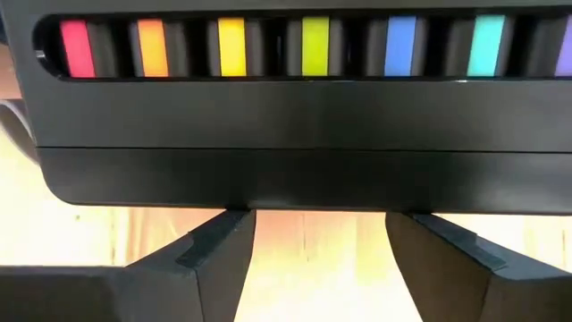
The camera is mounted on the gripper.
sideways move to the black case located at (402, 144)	Right by 2.1 cm
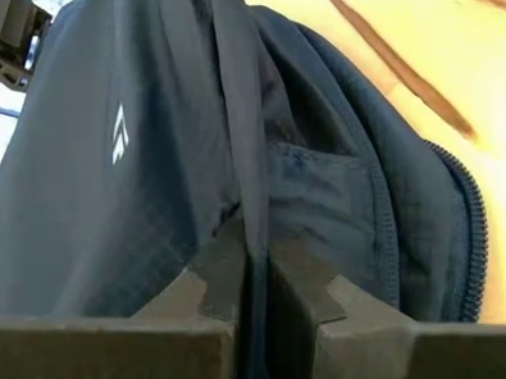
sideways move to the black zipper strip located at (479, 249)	Right by 6.2 cm
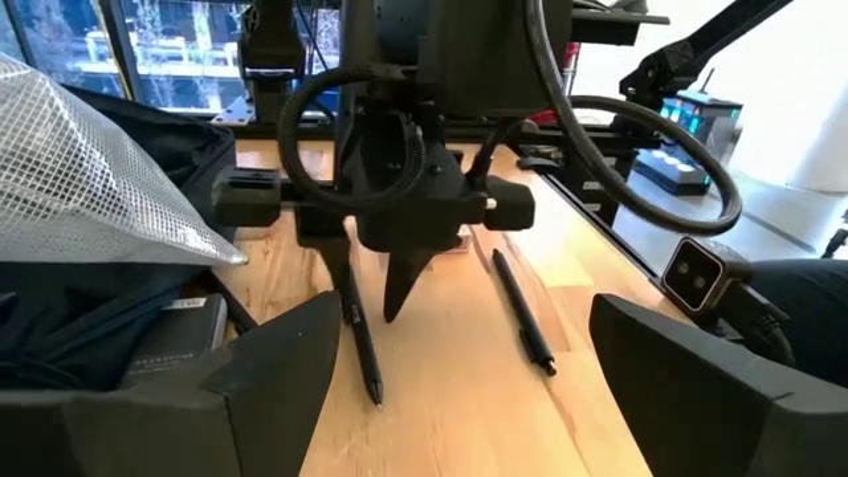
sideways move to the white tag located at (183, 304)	Left by 16.3 cm
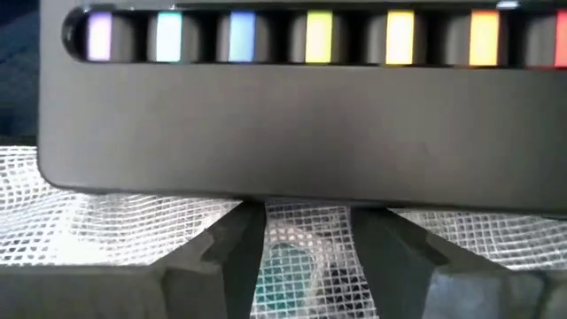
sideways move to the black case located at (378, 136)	Right by 1.5 cm
